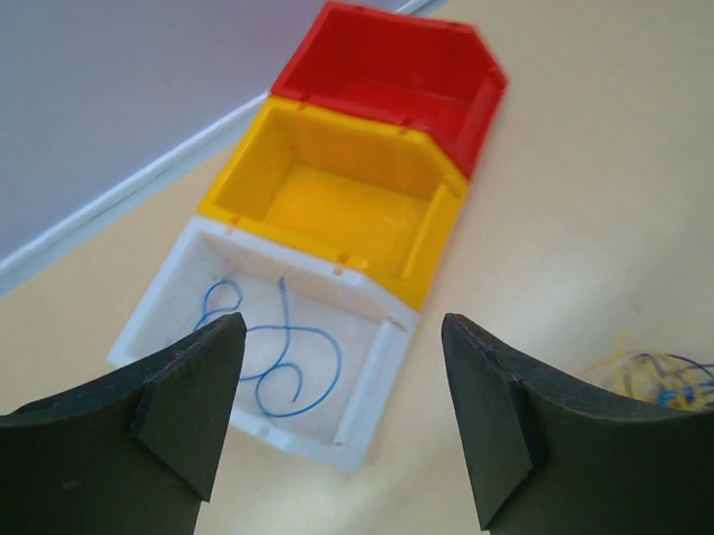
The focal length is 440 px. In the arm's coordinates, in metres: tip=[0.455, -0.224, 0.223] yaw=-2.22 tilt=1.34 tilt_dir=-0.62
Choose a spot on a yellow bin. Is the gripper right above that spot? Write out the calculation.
Yellow bin: at (360, 194)
Where the gripper would land: (385, 403)
Offset right in the picture ≈ -0.019 m
Offset up in the picture ≈ 0.190 m
Picture right, in the arm's axes = (cos(yaw), sin(yaw)) = (cos(-2.22), sin(-2.22)) = (-0.605, -0.797)
Picture up, in the arm's axes = (-sin(yaw), cos(yaw)) = (0.797, -0.605)
Move = offset right · picture right + offset up · picture up = -0.019 · (-0.605, -0.797) + 0.190 · (0.797, -0.605) = (0.163, -0.100) m
Goal = tip + move = (0.455, -0.224) + (0.163, -0.100) = (0.618, -0.324) m
Length of the move = √(0.163² + (-0.100)²) = 0.191 m
Lined up (within 0.02 m)? 0.191 ≥ 0.02, so no
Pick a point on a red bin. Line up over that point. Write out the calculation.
Red bin: at (425, 75)
Where the gripper would land: (385, 403)
Offset right in the picture ≈ 0.048 m
Offset up in the picture ≈ 0.307 m
Picture right, in the arm's axes = (cos(yaw), sin(yaw)) = (cos(-2.22), sin(-2.22)) = (-0.605, -0.797)
Picture up, in the arm's axes = (-sin(yaw), cos(yaw)) = (0.797, -0.605)
Move = offset right · picture right + offset up · picture up = 0.048 · (-0.605, -0.797) + 0.307 · (0.797, -0.605) = (0.216, -0.224) m
Goal = tip + move = (0.455, -0.224) + (0.216, -0.224) = (0.671, -0.448) m
Length of the move = √(0.216² + (-0.224)²) = 0.311 m
Lined up to begin with (within 0.02 m)? 0.311 ≥ 0.02, so no
